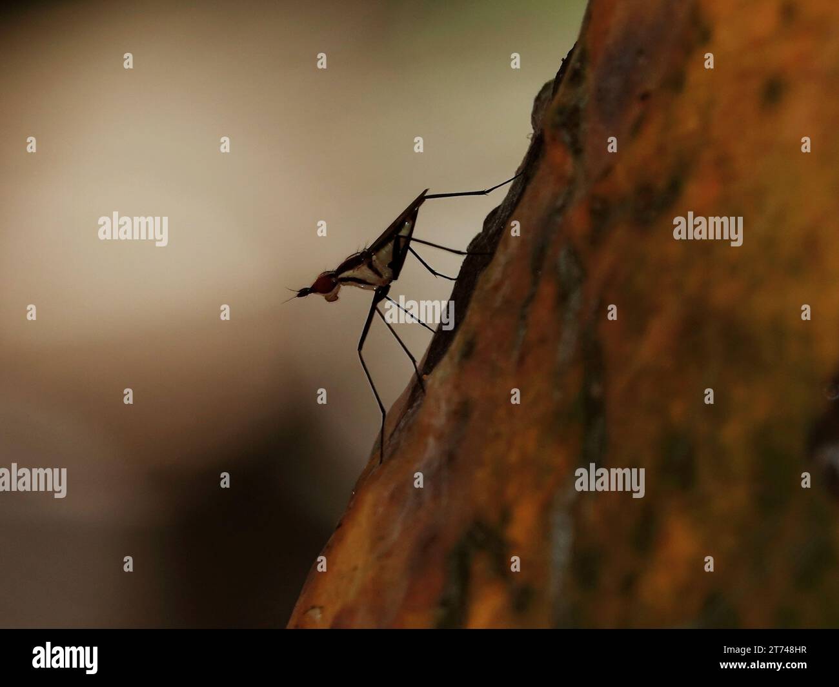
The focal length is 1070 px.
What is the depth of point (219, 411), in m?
0.076
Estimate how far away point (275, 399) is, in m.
0.078
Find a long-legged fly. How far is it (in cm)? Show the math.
Position in the image: (384, 273)
Opposite edges: (379, 461), (427, 189)
Span in pixels = sqrt((427 - 379)**2 + (461 - 189)**2) = 276 px
Physical span ~ 1.6 cm
Depth = focal length * physical span / span in pixels = 1070 * 1.6 / 276 = 6.2 cm
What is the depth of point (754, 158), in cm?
4.4
